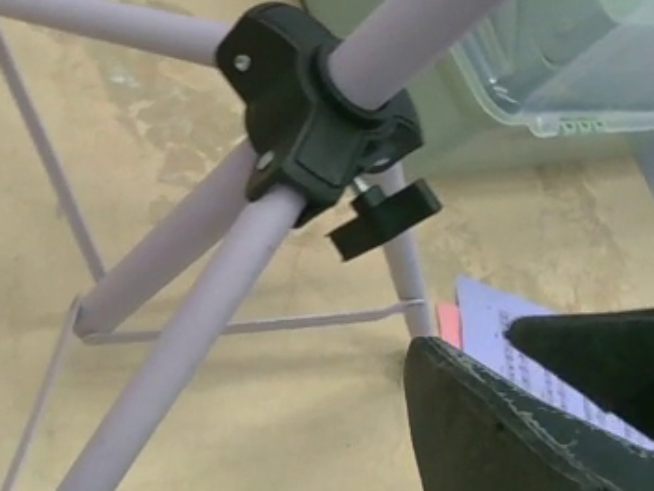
Camera distance of the point at 374,372 in inches? Round it.
Around 20 inches.

Depth estimate for the point at 51,218, please. Measure in inches. Round it.
About 16 inches.

What's the depth of the point at 75,51 in this frame in inches? Round it.
The depth is 18 inches.

How far from the point at 565,490 is the point at 51,218 in inches? Round it.
Straight line: 14 inches.

Are the camera and the point at 101,116 separated by more than 10 inches?
Yep

please estimate depth for the point at 307,464
Measure in inches. Round it.
17 inches or so.

